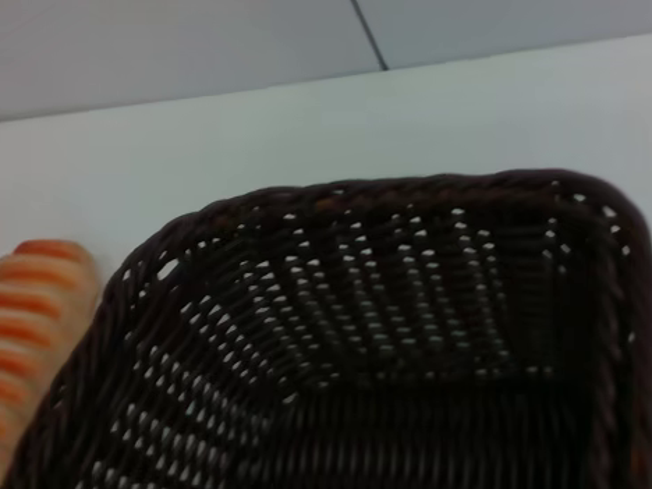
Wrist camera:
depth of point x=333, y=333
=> 36 centimetres.
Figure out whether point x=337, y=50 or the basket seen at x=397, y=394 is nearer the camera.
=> The basket seen at x=397, y=394.
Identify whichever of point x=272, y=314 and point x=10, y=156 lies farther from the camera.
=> Point x=10, y=156.
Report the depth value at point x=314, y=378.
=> 39 centimetres.
